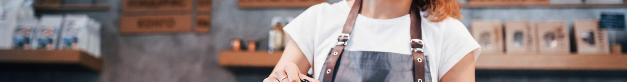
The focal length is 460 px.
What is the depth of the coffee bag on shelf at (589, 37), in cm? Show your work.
Endpoints: (574, 40), (608, 40)
True size: about 16.2 cm
Size in the image = 608 - 574 = 34 px
Depth = focal length * true size / size in the image = 460 * 16.2 / 34 = 219.2 cm
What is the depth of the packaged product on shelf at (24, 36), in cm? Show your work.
Endpoints: (27, 19), (19, 49)
True size: about 16.1 cm
Size in the image = sqrt((27 - 19)^2 + (49 - 19)^2) = 31 px
Depth = focal length * true size / size in the image = 460 * 16.1 / 31 = 238.9 cm
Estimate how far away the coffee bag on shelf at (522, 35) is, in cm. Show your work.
Endpoints: (520, 20), (520, 54)
True size: about 16.1 cm
Size in the image = 54 - 20 = 34 px
Depth = focal length * true size / size in the image = 460 * 16.1 / 34 = 217.8 cm
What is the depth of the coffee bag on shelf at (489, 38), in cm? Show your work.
Endpoints: (486, 20), (486, 54)
True size: about 16.6 cm
Size in the image = 54 - 20 = 34 px
Depth = focal length * true size / size in the image = 460 * 16.6 / 34 = 224.6 cm
